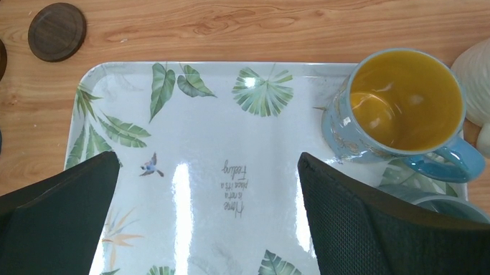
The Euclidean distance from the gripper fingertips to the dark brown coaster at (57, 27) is 39 cm.
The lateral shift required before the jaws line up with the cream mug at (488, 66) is 25 cm right.
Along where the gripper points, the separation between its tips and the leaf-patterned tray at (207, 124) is 15 cm.
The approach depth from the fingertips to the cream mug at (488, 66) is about 14 cm.
